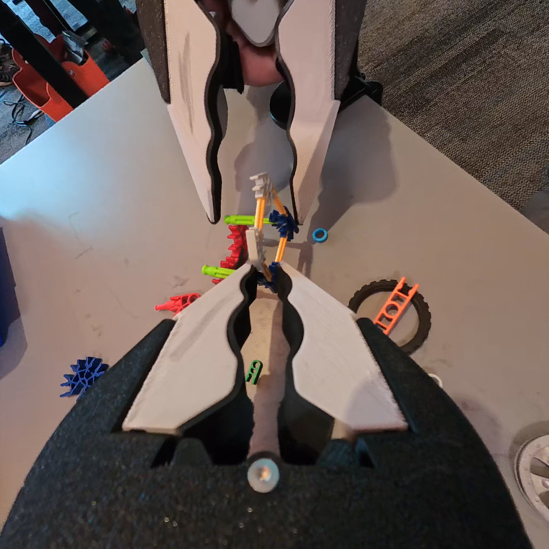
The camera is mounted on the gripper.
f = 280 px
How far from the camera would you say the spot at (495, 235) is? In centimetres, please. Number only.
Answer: 16.7
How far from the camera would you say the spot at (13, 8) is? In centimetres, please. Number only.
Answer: 225.6
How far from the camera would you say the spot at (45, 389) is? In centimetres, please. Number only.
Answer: 20.2
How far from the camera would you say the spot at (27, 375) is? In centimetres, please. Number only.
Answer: 21.0
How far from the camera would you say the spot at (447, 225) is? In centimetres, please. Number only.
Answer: 17.6
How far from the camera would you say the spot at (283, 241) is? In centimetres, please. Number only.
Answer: 16.2
